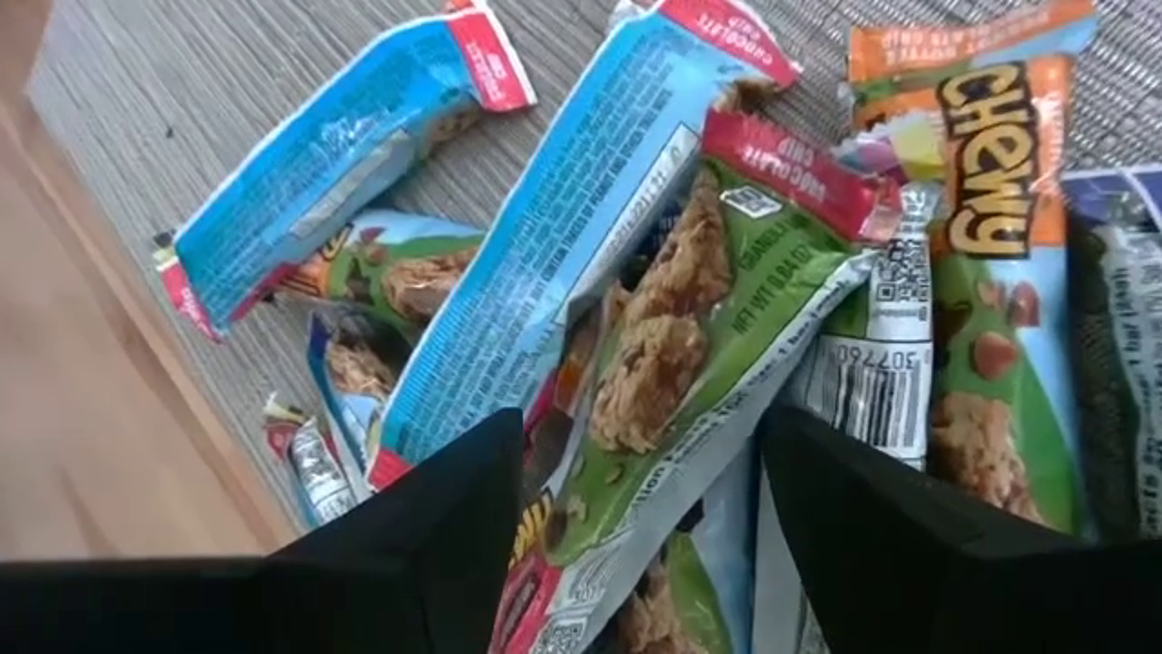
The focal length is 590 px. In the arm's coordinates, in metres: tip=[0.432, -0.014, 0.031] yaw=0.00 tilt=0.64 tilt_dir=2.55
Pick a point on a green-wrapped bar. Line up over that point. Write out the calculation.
Green-wrapped bar: at (670, 346)
Spot straight below the gripper: (647, 428)
Error right in the picture ~ 0.006 m
Error up in the picture ~ 0.016 m
Picture right, in the arm's axes = (cos(yaw), sin(yaw)) = (cos(0.00), sin(0.00)) = (1.000, 0.000)
Picture up, in the arm's axes = (-sin(yaw), cos(yaw)) = (0.000, 1.000)
Move = error right * picture right + error up * picture up = 0.006 * (1.000, 0.000) + 0.016 * (0.000, 1.000) = (0.006, 0.016) m
Target = tip + move = (0.432, -0.014) + (0.006, 0.016) = (0.438, 0.002) m
Length of the move = sqrt(0.006**2 + 0.016**2) = 0.017 m
Already lined up (within 0.02 m)? 0.017 < 0.02, so yes
